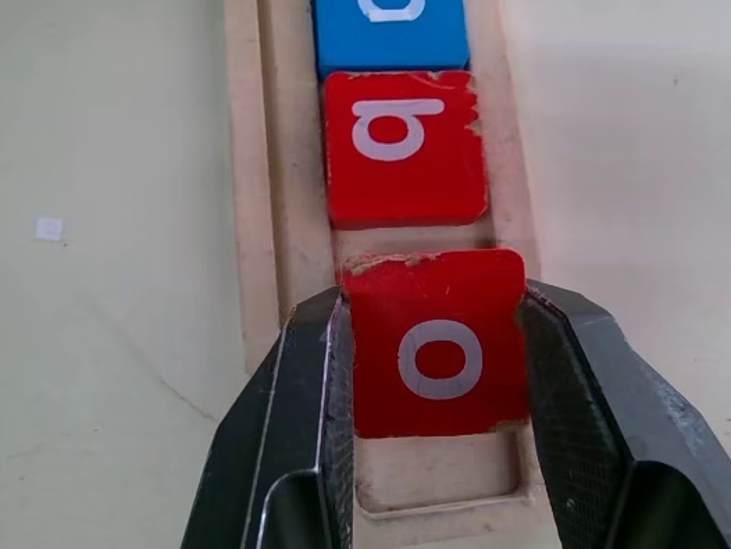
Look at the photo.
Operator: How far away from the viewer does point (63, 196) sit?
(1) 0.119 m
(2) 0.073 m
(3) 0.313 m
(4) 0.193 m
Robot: (1) 0.119 m
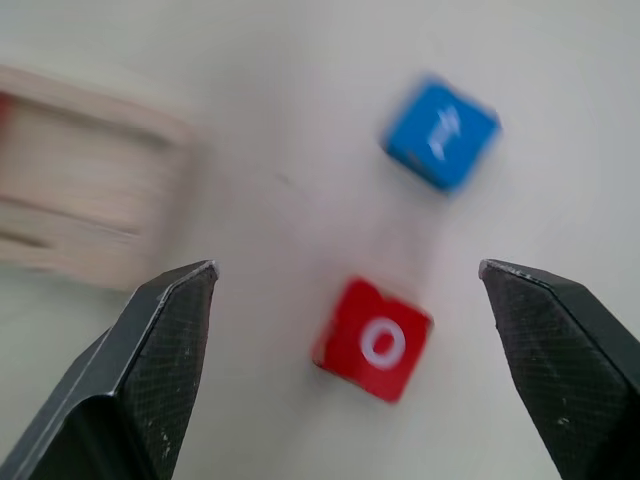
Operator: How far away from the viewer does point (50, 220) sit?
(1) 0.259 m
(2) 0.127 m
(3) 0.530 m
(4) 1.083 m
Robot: (2) 0.127 m
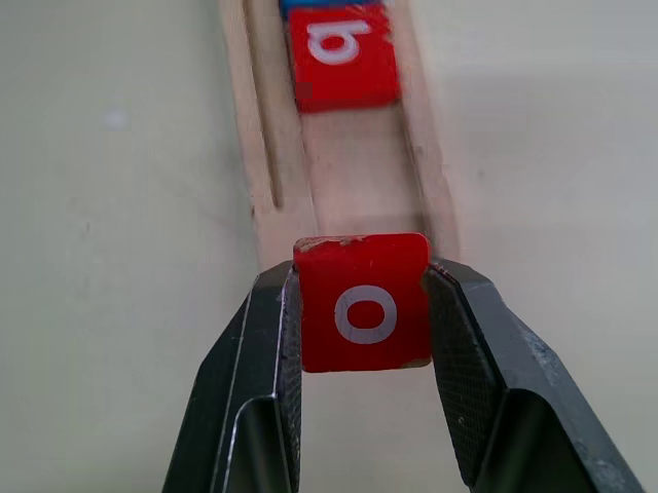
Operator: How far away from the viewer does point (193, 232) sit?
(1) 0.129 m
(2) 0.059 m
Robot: (1) 0.129 m
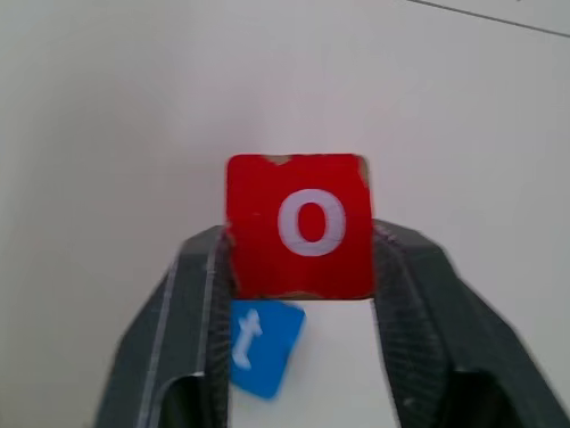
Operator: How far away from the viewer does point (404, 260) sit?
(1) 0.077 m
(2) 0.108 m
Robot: (1) 0.077 m
